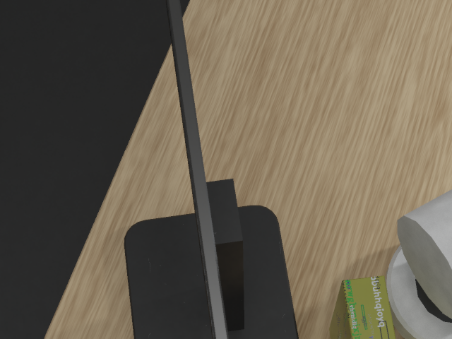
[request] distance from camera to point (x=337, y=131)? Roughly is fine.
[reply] I'd say 118 centimeters.
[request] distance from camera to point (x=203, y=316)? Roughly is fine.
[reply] I'd say 108 centimeters.
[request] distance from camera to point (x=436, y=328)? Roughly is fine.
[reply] I'd say 104 centimeters.
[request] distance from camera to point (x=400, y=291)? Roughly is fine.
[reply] I'd say 106 centimeters.
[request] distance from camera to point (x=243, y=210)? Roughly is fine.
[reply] I'd say 113 centimeters.
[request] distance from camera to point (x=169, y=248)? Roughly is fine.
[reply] I'd say 111 centimeters.
